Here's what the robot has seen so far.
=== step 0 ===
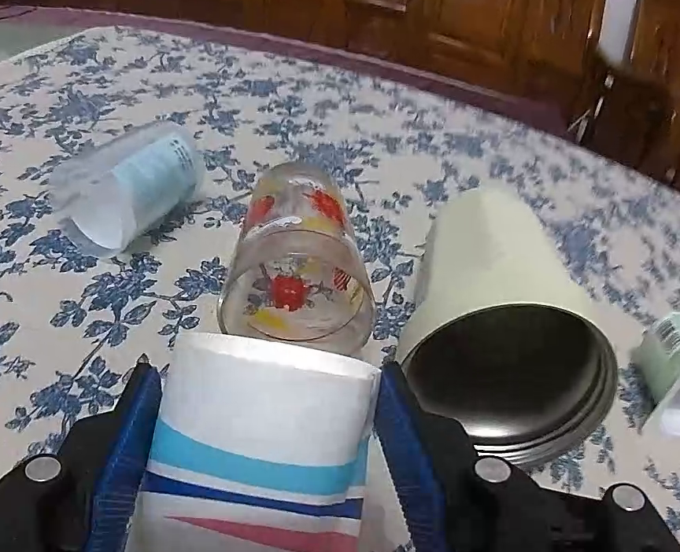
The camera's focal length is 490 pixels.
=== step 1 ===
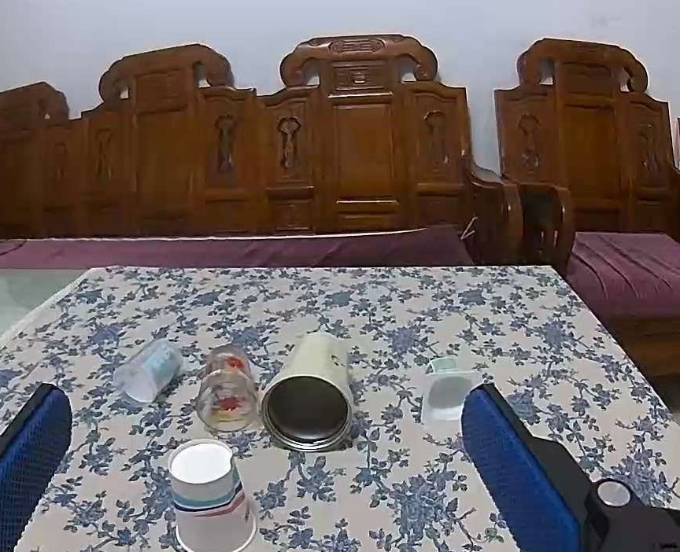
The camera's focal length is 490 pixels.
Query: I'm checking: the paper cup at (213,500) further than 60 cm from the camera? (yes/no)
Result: no
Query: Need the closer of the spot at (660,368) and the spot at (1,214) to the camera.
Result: spot at (660,368)
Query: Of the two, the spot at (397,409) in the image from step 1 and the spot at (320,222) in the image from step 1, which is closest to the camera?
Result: spot at (397,409) in the image from step 1
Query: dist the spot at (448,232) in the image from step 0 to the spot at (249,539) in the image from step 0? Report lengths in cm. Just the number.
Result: 17.9
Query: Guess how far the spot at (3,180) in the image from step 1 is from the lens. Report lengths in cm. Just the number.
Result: 167.5
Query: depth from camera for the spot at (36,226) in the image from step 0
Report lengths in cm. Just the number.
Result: 25.2
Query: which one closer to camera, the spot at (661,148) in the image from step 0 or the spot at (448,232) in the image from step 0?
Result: spot at (448,232) in the image from step 0
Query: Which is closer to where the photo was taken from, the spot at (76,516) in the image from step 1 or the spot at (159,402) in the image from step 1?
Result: spot at (76,516) in the image from step 1
